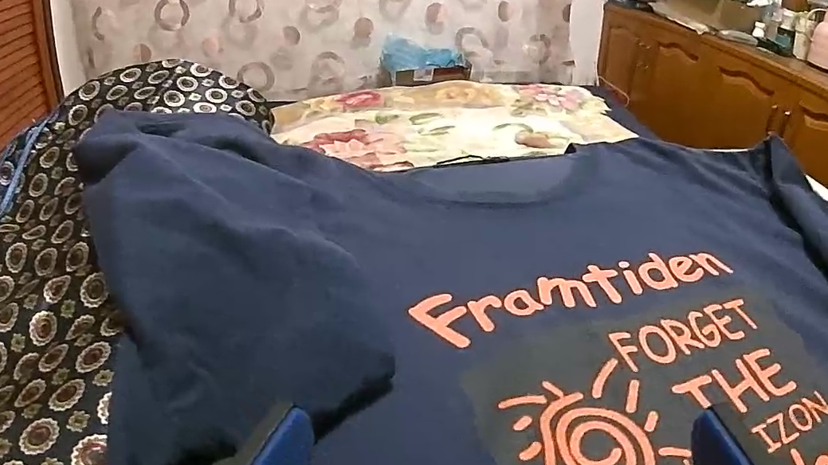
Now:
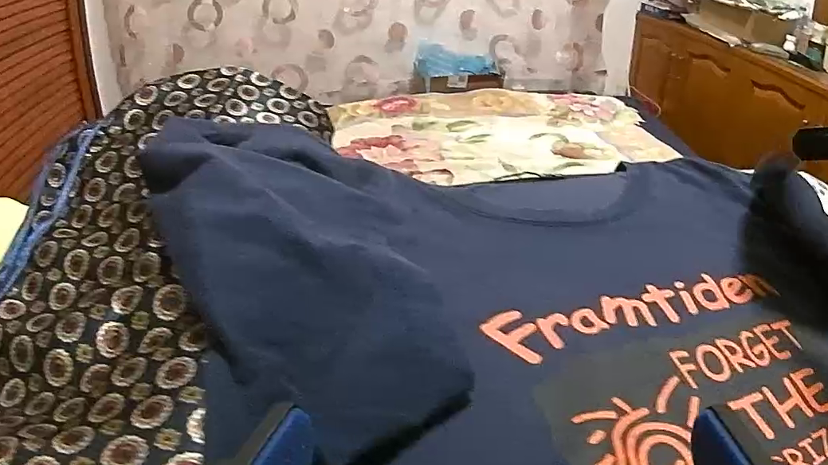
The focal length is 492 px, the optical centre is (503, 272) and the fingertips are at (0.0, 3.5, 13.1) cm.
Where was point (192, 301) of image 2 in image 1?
[111, 288]
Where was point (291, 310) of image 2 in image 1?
[206, 295]
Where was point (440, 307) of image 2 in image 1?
[365, 291]
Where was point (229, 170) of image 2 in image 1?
[156, 159]
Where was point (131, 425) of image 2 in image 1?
[48, 409]
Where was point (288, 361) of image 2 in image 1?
[201, 345]
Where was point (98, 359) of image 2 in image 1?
[30, 348]
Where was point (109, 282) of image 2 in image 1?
[44, 273]
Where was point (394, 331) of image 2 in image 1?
[315, 316]
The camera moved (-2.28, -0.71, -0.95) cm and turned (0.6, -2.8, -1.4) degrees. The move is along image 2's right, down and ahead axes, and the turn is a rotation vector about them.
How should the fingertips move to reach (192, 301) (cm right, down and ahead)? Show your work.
Same point in image 1: (111, 288)
Lens distortion: too large to triangulate
Depth ≈ 15.2 cm
Right of the camera ≈ -11.3 cm
Down from the camera ≈ 1.1 cm
Offset = (right, down, depth) − fingertips = (-11.3, 1.1, 15.2) − (0.0, 3.5, 13.1) = (-11.3, -2.4, 2.1) cm
Between the fingers? no
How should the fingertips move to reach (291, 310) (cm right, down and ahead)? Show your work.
Same point in image 1: (206, 295)
Lens distortion: too large to triangulate
Depth ≈ 17.6 cm
Right of the camera ≈ -8.2 cm
Down from the camera ≈ 1.4 cm
Offset = (right, down, depth) − fingertips = (-8.2, 1.4, 17.6) − (0.0, 3.5, 13.1) = (-8.2, -2.1, 4.5) cm
Between the fingers? no
